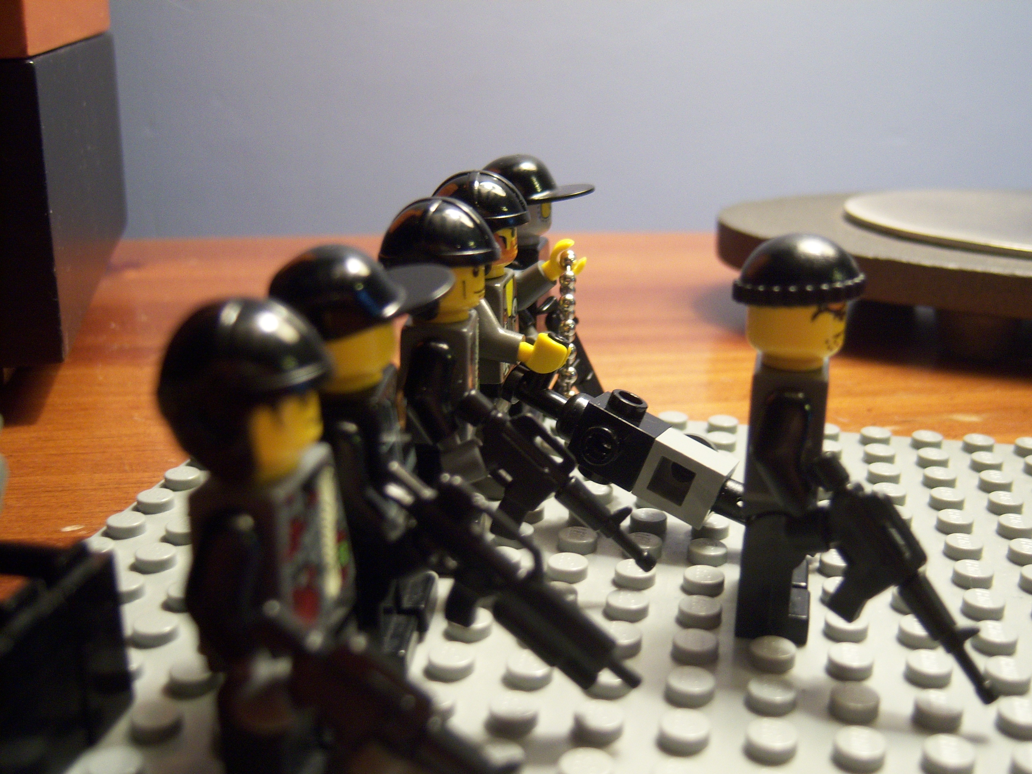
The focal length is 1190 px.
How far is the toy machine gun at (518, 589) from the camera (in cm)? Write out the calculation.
Endpoints: (388, 467), (589, 687)
Actual size ≈ 2.8 cm
Apparent size = √((589 - 388)² + (687 - 467)²) = 298 px
Distance = focal length · actual size / apparent size = 1190 · 2.8 / 298 = 11.2 cm
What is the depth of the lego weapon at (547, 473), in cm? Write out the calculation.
Endpoints: (467, 392), (648, 570)
Actual size ≈ 2.9 cm
Apparent size = √((648 - 467)² + (570 - 392)²) = 254 px
Distance = focal length · actual size / apparent size = 1190 · 2.9 / 254 = 13.6 cm
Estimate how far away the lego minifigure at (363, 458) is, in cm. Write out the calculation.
Endpoints: (411, 264), (390, 659)
Actual size ≈ 4.0 cm
Apparent size = √((411 - 390)² + (659 - 264)²) = 396 px
Distance = focal length · actual size / apparent size = 1190 · 4.0 / 396 = 12.0 cm
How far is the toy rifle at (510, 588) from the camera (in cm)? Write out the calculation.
Endpoints: (388, 467), (589, 688)
Actual size ≈ 2.8 cm
Apparent size = √((589 - 388)² + (688 - 467)²) = 299 px
Distance = focal length · actual size / apparent size = 1190 · 2.8 / 299 = 11.1 cm
